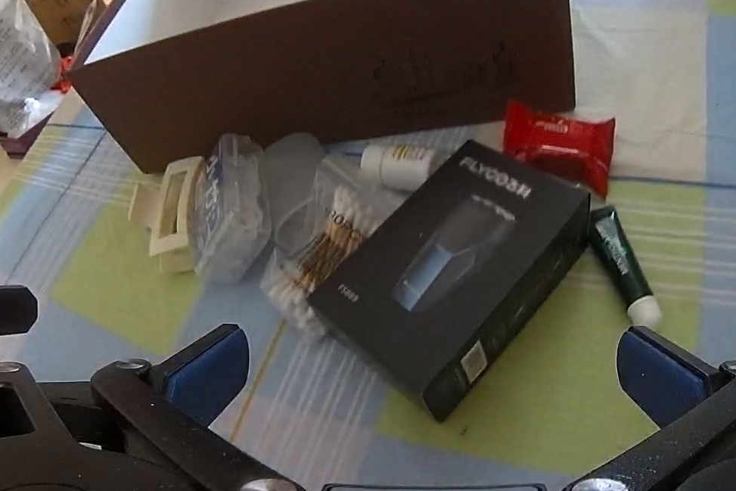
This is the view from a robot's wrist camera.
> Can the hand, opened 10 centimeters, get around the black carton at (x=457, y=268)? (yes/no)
Yes
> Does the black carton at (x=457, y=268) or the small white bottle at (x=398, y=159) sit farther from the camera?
The small white bottle
